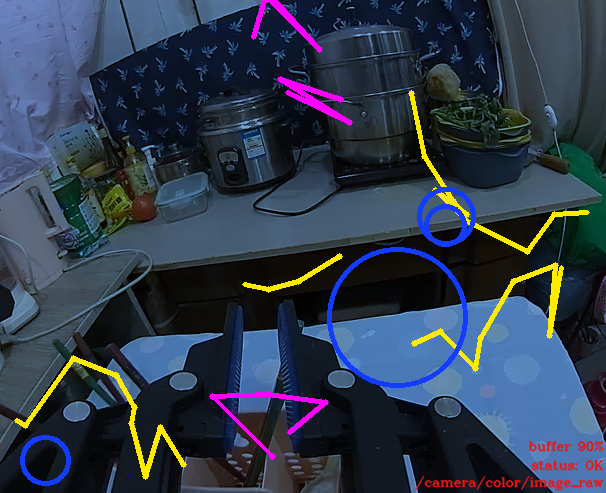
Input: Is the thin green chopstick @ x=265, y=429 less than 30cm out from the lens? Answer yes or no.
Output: Yes
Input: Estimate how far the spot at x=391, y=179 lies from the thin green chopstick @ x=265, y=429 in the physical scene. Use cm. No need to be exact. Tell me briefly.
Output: I get 71cm.
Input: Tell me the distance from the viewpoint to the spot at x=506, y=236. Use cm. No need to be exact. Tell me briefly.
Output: The camera is 75cm from the spot at x=506, y=236.
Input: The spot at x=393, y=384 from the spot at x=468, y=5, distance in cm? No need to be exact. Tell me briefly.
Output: About 109cm.
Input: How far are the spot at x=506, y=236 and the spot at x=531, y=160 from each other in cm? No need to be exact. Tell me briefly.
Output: Roughly 24cm in a straight line.
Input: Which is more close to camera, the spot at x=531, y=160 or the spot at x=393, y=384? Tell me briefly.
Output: The spot at x=393, y=384, it seems.
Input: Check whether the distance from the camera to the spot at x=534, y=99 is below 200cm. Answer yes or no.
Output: Yes
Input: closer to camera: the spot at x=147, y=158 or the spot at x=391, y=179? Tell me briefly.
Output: Going with the spot at x=391, y=179.
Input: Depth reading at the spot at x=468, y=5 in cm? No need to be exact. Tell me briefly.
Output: 81cm.
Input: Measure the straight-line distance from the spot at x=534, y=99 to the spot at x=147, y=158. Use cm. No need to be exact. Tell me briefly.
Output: Around 132cm.
